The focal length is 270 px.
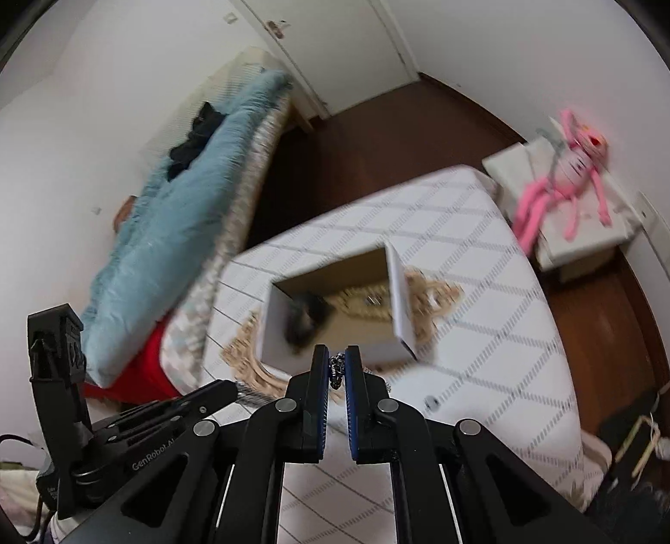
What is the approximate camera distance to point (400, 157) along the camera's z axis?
1.253m

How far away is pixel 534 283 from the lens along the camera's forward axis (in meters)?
0.252

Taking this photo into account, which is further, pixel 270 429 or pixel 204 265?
pixel 204 265

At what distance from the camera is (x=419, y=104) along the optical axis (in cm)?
149.5

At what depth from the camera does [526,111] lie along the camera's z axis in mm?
667

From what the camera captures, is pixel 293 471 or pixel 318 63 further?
pixel 318 63

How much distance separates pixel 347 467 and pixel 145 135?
2.875 m

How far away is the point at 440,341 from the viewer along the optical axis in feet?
0.921

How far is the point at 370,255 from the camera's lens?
32.0 centimetres

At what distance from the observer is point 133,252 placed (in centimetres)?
56.8

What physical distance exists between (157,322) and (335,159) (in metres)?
1.366

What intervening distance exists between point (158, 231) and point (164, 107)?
204.4 cm

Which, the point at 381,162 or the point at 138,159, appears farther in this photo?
the point at 138,159

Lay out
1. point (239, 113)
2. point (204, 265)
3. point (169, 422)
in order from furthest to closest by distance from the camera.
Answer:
point (239, 113), point (204, 265), point (169, 422)

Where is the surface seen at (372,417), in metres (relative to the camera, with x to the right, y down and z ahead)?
(0.012, 0.045, 0.073)

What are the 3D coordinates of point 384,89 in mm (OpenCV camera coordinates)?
(413, -1545, 1832)

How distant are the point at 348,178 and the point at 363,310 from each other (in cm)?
114.6

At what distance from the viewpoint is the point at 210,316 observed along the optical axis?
574mm

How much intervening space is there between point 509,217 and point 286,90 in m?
1.661

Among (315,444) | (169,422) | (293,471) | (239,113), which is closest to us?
(315,444)

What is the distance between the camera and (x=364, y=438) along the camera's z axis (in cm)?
6.6

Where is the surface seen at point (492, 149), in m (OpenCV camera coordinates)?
(0.730, -0.581, 0.990)

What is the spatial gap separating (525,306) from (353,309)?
224 mm
